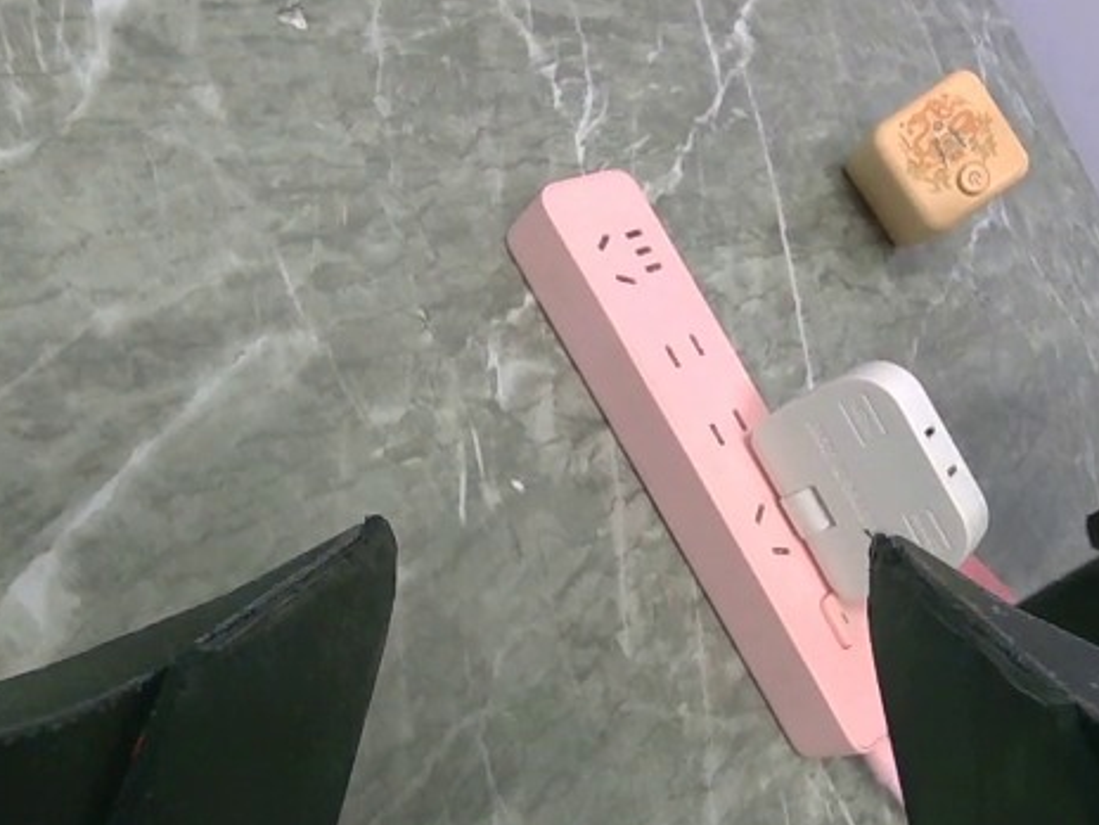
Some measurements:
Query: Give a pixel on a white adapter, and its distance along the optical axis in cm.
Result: (870, 456), 26.8 cm
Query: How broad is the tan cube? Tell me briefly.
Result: Somewhere near 6.9 cm.
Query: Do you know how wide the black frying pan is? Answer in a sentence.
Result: There isn't a black frying pan in this view.
